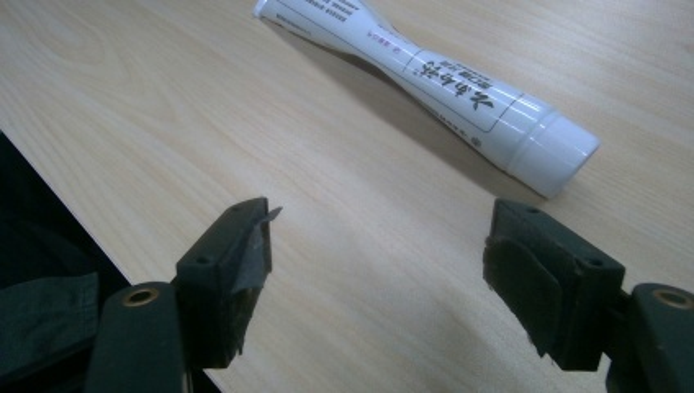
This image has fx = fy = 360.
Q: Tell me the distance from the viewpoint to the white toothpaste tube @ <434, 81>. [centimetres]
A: The camera is 14.5 cm from the white toothpaste tube @ <434, 81>.
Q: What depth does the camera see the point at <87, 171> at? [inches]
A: It's 6.9 in away.
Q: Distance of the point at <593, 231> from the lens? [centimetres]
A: I'd say 14.1 cm.
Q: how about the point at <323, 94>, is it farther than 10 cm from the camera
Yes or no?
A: Yes
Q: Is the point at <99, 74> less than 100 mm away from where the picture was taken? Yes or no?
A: No
